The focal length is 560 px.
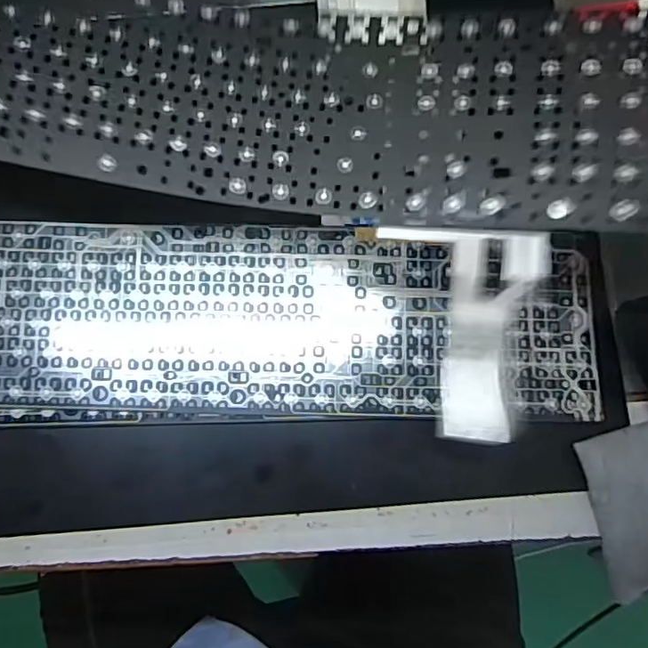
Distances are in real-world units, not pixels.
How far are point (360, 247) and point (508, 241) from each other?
10.2 centimetres

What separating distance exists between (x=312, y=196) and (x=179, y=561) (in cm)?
22.7

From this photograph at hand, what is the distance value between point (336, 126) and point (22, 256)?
8.33 inches

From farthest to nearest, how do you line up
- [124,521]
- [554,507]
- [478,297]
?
[554,507] > [124,521] > [478,297]

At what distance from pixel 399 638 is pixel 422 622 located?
0.095ft

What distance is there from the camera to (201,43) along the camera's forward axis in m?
0.320

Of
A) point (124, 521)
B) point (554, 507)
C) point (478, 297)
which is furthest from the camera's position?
point (554, 507)

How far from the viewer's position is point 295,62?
1.065 feet

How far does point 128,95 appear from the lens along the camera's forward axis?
0.993ft

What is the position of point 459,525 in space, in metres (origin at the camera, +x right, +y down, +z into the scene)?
(0.081, 0.124, 0.344)

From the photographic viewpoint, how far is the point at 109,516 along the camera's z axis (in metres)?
0.320

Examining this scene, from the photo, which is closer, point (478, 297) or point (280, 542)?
point (478, 297)

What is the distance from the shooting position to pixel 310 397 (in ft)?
1.127

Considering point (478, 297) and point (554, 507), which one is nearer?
point (478, 297)

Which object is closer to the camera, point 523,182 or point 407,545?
point 523,182

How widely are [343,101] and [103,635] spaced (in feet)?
1.724

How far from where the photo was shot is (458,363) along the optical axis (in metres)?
0.275

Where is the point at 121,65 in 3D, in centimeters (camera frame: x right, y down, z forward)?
(-11.3, -14.3, 30.6)

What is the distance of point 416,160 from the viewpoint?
0.310 meters

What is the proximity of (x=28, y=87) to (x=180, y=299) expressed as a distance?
5.57 inches

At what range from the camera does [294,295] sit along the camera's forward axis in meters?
0.355

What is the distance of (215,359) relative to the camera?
34.2 centimetres

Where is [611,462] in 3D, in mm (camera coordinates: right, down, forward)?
(172, 85, 353)
